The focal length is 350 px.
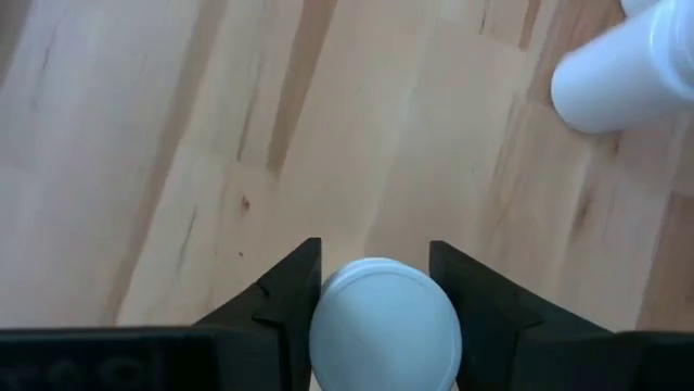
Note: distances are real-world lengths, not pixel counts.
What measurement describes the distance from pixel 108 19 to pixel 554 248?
215 mm

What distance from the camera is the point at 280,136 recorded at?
148 mm

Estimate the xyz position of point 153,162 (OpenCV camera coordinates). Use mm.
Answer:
(-80, -15, 142)

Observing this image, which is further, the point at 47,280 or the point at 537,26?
the point at 537,26

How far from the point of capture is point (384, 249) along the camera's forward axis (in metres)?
0.151

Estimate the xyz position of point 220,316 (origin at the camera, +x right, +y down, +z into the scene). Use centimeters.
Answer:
(-2.2, 2.0, 6.1)

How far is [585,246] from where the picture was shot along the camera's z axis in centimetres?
16.0

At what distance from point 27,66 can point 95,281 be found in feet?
0.293

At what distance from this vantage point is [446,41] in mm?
157

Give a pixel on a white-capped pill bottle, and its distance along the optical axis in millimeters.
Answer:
[385,327], 79 millimeters

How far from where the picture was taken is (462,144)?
156 mm

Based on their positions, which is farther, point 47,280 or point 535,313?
point 47,280

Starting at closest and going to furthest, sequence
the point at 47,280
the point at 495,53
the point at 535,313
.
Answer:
the point at 535,313 < the point at 47,280 < the point at 495,53

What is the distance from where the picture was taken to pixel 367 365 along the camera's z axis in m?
0.078

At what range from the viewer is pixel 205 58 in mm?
146

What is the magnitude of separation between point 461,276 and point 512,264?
0.087 meters

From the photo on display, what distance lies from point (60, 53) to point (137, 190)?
63 millimetres

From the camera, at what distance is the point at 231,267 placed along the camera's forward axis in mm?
144
